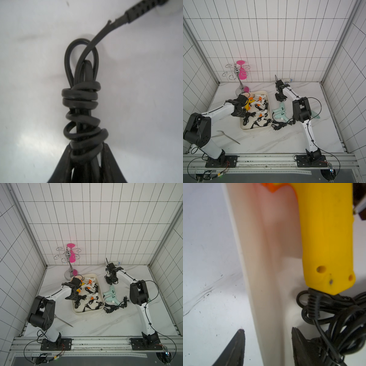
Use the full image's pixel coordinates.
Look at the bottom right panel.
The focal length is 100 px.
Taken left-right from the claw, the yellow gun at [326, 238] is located 0.041 meters to the right.
